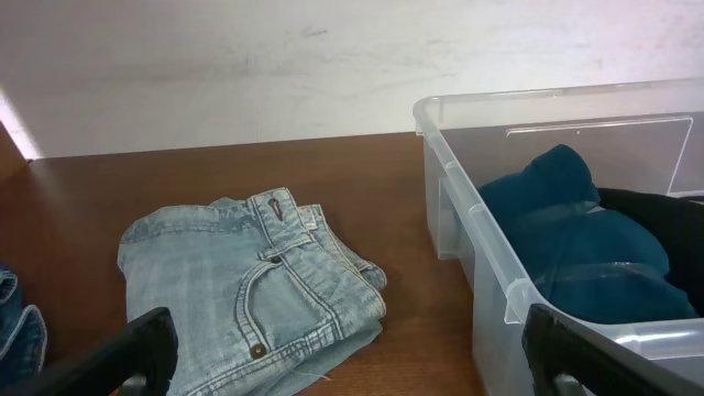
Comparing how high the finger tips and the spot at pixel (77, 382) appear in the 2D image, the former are higher.
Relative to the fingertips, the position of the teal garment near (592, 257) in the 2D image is higher.
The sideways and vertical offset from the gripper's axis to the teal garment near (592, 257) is 17 cm right and 8 cm down.
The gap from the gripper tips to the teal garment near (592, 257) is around 23 cm.
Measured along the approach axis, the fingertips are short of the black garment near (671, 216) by 19 cm.
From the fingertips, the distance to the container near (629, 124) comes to 40 cm.
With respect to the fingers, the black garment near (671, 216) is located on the right.
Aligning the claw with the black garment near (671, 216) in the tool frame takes 26 cm right and 7 cm down.
